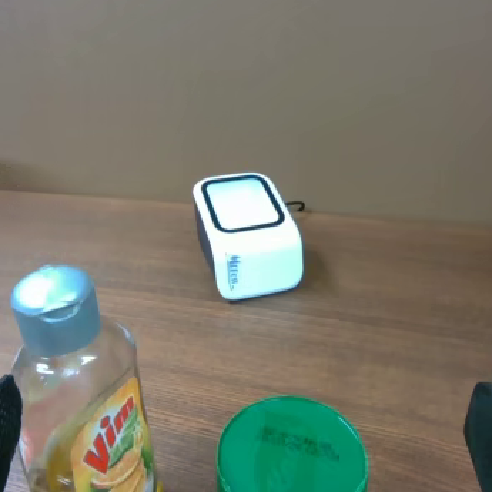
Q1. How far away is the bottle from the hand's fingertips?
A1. About 13.0 centimetres.

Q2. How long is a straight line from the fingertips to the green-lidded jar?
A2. About 12.5 centimetres.

